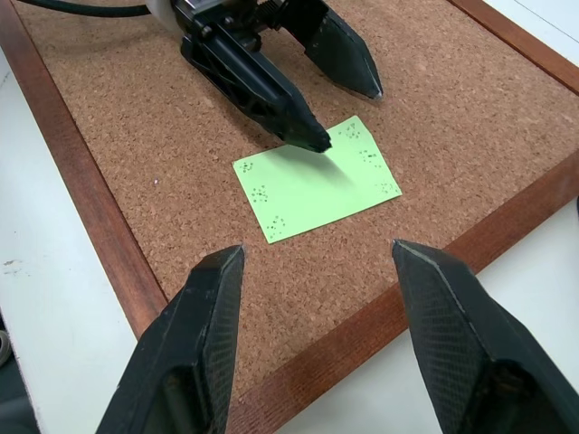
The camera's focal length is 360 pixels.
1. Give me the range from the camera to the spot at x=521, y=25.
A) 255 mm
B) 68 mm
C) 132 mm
A
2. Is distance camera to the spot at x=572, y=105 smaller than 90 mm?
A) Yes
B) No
B
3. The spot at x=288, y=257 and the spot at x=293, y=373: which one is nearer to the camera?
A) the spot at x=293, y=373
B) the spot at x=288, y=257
A
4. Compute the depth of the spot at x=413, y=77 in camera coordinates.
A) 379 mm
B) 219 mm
B
